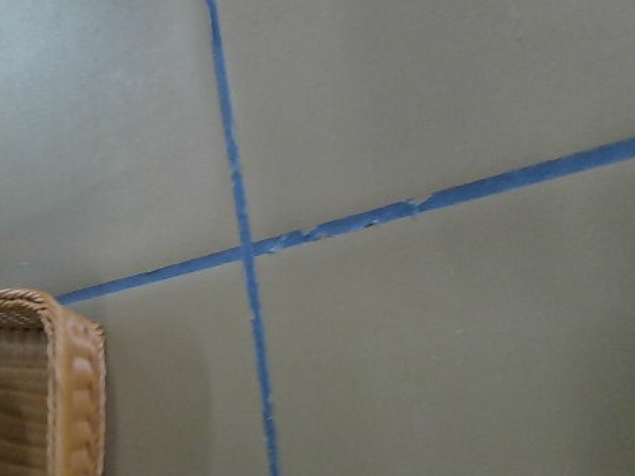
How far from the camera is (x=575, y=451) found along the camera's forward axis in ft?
1.067

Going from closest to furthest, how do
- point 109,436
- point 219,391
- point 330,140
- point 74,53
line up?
point 330,140, point 219,391, point 109,436, point 74,53

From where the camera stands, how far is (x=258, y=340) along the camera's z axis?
0.430 meters

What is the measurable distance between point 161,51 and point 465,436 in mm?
364

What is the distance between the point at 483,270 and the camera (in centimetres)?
35.6

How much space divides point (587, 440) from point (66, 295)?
42.1 centimetres

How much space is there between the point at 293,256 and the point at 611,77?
0.691ft

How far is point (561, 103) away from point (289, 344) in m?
0.219

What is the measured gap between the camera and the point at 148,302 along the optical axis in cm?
48.6

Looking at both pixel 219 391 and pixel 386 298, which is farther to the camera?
pixel 219 391

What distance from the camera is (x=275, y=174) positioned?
432 mm

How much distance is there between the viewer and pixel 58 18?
0.572 metres

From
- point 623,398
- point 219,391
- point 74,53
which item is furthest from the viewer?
point 74,53

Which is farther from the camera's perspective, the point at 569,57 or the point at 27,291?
the point at 27,291

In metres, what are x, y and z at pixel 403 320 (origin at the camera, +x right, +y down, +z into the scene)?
(0.052, 0.050, 0.377)

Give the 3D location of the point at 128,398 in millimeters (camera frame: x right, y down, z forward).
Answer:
(-152, 129, 489)

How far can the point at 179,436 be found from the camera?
0.460 m

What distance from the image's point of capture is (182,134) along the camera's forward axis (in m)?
0.480

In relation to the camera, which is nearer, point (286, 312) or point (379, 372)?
point (379, 372)

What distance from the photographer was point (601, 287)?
1.067 feet

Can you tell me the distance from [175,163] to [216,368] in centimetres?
16.1

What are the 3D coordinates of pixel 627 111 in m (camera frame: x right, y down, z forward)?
(0.155, -0.063, 0.326)

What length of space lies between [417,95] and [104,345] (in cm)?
32.0
